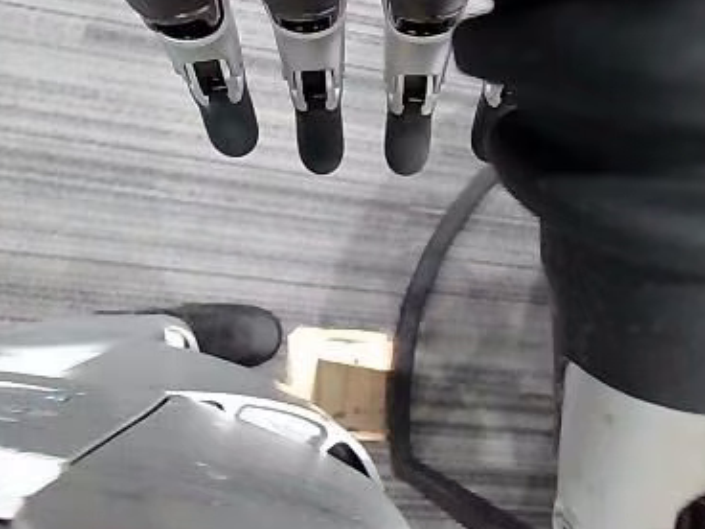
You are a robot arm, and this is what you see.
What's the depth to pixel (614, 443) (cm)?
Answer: Depth: 7.6cm.
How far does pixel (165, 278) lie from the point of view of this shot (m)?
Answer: The depth is 0.581m.
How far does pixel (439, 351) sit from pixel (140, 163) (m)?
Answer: approx 0.357m
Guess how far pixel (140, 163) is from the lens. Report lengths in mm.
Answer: The depth is 595mm.
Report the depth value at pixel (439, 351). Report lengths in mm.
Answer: The camera is 605mm from pixel (439, 351).
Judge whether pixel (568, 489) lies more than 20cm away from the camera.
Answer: no
